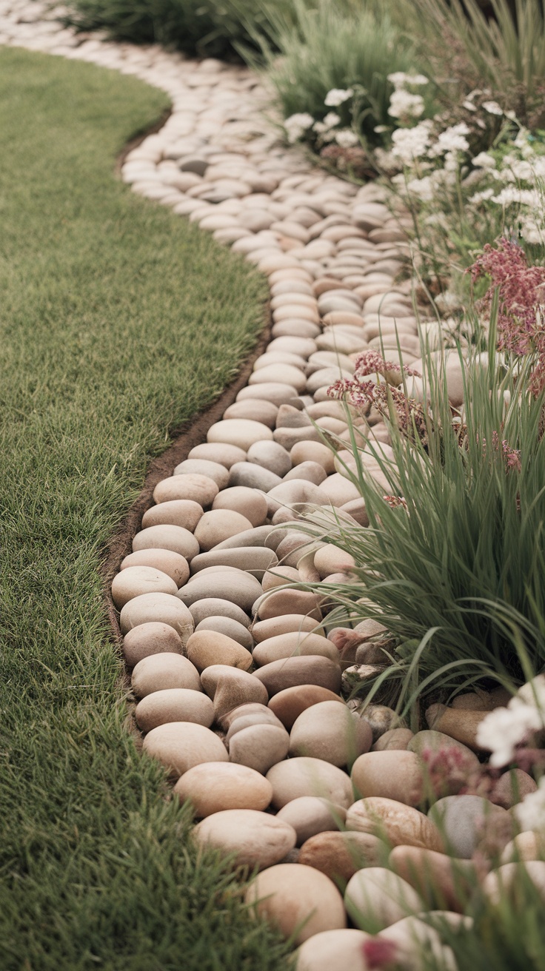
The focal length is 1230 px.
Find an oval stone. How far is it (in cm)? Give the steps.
Position in the image: (246, 836)
Endpoints: (195, 827), (295, 845)
Size in pixels = √((295 − 195)² + (845 − 827)²) = 102 px
Physical size ≈ 13.2 cm
Depth = focal length × physical size ÷ size in pixels = 1230 × 13.2 ÷ 102 = 159.2 cm
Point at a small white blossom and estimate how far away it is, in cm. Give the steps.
Position in the image: (506, 731)
Endpoints: (488, 749), (535, 708)
Size in pixels = √((535 − 488)² + (749 − 708)²) = 62 px
Physical size ≈ 6.3 cm
Depth = focal length × physical size ÷ size in pixels = 1230 × 6.3 ÷ 62 = 125.0 cm
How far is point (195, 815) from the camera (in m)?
1.675
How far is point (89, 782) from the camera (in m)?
1.689
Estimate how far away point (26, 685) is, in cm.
183.2
